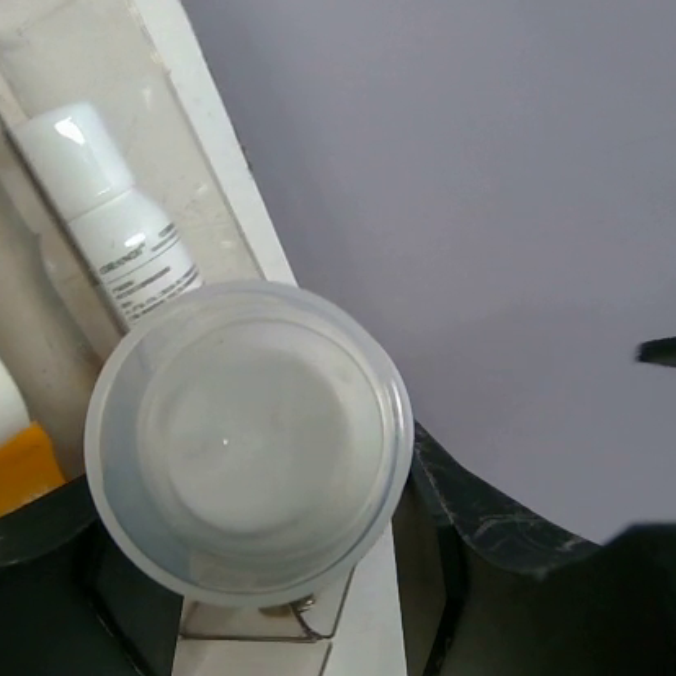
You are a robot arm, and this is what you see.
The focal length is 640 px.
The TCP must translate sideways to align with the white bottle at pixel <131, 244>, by 0.056 m to the left.
